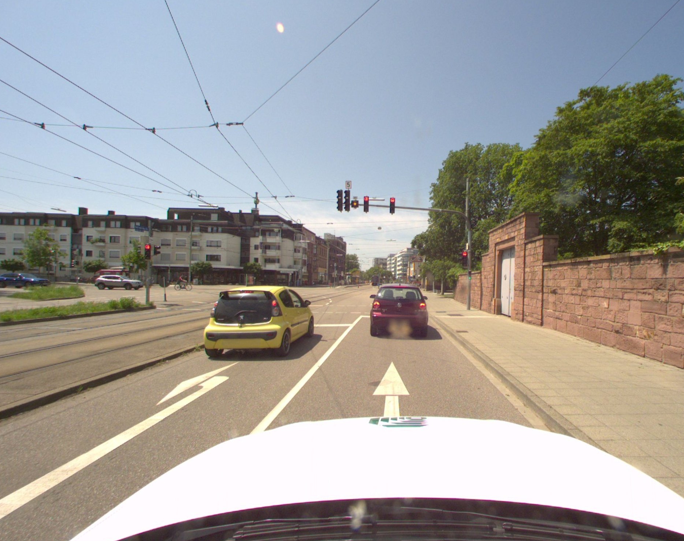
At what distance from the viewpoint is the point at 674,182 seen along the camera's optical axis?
4202 mm

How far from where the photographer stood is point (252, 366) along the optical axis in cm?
673

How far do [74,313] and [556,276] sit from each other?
53.3 ft

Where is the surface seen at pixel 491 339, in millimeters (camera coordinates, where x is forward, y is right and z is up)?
(8173, 3685, -1651)

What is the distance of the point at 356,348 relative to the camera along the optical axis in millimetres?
7934

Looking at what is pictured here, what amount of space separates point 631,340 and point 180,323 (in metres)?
12.8

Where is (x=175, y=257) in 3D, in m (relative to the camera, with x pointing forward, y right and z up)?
(74.85, -31.71, 2.39)

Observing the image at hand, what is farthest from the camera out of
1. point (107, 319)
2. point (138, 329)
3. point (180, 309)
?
point (180, 309)

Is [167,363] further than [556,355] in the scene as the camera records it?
Yes

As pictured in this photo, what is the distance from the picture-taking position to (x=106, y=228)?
73.2m

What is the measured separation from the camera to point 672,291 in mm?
5146

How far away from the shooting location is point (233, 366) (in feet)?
22.5

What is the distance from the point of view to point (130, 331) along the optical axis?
10.9 m

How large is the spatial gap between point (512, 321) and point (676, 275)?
7.09 metres

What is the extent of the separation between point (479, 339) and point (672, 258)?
4062mm

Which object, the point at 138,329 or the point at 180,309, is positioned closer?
the point at 138,329

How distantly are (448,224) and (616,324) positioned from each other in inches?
894

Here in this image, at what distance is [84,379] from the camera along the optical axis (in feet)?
19.0

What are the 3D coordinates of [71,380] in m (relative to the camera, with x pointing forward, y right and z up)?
(5.68, -3.82, -1.58)

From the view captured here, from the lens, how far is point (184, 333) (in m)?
10.5

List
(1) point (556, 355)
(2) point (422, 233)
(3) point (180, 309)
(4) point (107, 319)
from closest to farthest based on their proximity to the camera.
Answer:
(1) point (556, 355)
(4) point (107, 319)
(3) point (180, 309)
(2) point (422, 233)

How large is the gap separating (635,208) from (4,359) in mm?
20854
